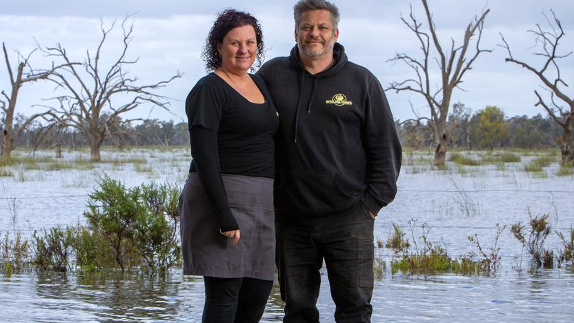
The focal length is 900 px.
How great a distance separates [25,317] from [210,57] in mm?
4048

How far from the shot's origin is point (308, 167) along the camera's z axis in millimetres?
4288

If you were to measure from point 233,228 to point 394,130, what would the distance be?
103 cm

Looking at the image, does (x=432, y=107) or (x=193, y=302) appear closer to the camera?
(x=193, y=302)

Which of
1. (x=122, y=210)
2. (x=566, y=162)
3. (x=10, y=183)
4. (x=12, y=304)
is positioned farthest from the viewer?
(x=566, y=162)

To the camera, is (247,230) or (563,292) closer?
(247,230)

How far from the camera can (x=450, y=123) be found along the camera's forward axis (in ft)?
127

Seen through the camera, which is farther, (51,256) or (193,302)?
(51,256)

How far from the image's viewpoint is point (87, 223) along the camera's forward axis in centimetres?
1512

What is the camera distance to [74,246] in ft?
36.0

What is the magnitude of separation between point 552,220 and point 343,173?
1406 cm

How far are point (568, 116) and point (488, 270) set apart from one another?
24.3 metres

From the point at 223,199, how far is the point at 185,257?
37 cm

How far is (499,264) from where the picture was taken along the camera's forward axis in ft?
37.6

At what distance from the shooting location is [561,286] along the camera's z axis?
9699 mm

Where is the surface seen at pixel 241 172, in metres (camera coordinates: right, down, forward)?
(-0.21, 0.05, 4.13)

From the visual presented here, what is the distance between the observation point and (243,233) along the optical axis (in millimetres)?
4123

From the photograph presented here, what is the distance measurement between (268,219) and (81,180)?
24.1 metres

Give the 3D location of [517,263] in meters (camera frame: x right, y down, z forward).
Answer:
(2.97, 1.33, 11.71)

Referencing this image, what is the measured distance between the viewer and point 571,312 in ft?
26.2

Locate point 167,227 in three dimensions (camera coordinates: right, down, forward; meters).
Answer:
(-1.42, 0.79, 10.62)

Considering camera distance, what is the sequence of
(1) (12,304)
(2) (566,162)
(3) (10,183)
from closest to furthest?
(1) (12,304)
(3) (10,183)
(2) (566,162)

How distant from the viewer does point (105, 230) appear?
421 inches
